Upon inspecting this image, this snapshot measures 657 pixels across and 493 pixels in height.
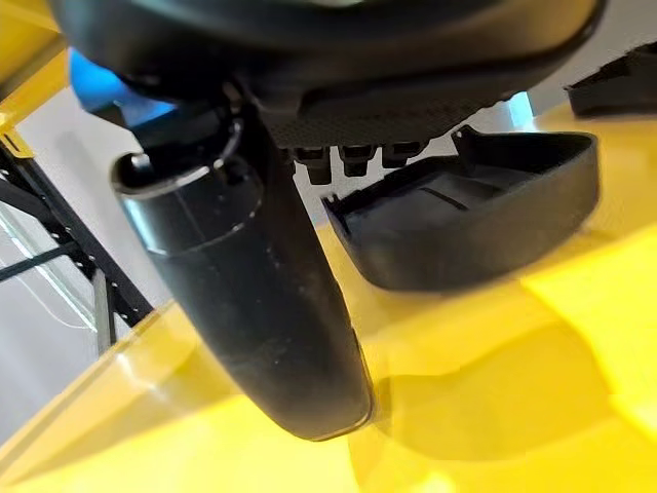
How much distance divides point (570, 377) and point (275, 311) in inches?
3.79

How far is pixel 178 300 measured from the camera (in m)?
0.066

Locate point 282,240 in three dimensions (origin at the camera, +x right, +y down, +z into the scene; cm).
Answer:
(-0.9, -0.3, 6.4)

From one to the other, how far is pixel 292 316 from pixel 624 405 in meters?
0.094

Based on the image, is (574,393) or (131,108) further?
(574,393)

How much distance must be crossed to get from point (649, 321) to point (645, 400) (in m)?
0.033

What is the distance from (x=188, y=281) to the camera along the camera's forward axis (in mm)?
60

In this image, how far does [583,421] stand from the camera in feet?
0.277

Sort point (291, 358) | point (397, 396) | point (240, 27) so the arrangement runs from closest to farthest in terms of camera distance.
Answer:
point (240, 27) < point (291, 358) < point (397, 396)

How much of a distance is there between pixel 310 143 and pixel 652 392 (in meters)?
0.112

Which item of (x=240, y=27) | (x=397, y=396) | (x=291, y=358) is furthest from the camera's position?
(x=397, y=396)

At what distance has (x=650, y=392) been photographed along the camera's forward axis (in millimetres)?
82

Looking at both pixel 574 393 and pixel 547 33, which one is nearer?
pixel 547 33

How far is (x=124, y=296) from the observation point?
0.585 meters

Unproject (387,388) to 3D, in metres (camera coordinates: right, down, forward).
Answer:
(0.022, 0.049, 0.115)

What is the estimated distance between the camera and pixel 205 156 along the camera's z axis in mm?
54

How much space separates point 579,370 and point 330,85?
11.2 cm

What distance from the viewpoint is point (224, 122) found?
5.4cm

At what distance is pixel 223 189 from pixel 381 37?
3.4 centimetres

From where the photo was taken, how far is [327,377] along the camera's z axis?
78 millimetres

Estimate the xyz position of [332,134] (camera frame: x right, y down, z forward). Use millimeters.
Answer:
(1, -27, 69)

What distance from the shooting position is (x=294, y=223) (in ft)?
0.217
